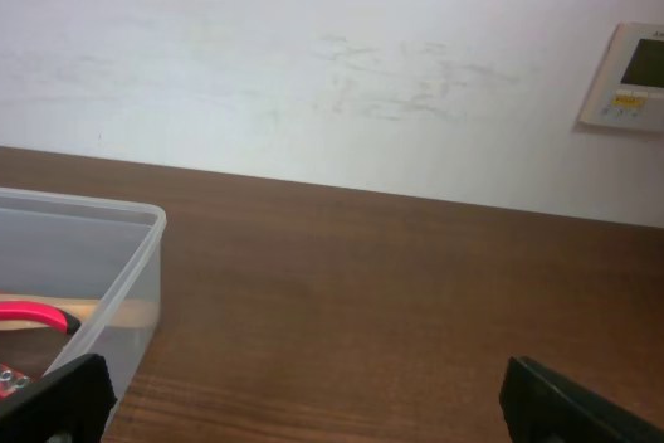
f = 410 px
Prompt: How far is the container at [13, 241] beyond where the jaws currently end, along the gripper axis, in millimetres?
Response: 214mm

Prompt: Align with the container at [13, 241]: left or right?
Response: left

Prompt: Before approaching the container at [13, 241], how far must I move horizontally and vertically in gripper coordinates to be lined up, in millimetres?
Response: left by 231mm; down by 74mm

